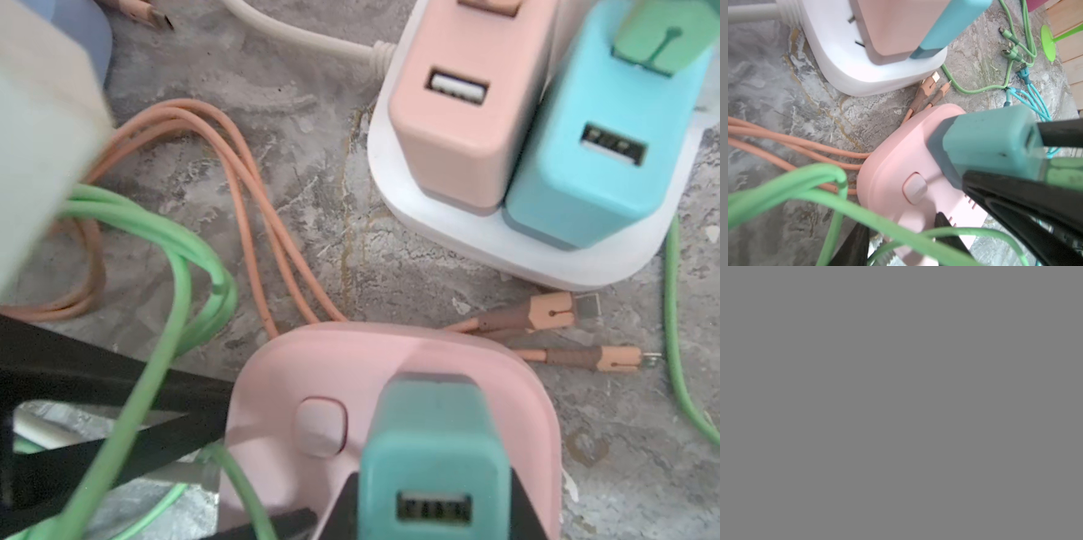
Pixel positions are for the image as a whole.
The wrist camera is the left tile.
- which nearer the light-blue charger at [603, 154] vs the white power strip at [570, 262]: The light-blue charger.
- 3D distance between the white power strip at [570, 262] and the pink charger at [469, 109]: 61 millimetres.
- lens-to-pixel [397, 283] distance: 154 millimetres.
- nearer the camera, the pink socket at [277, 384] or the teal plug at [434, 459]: The teal plug.
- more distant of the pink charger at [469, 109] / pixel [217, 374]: Pixel [217, 374].
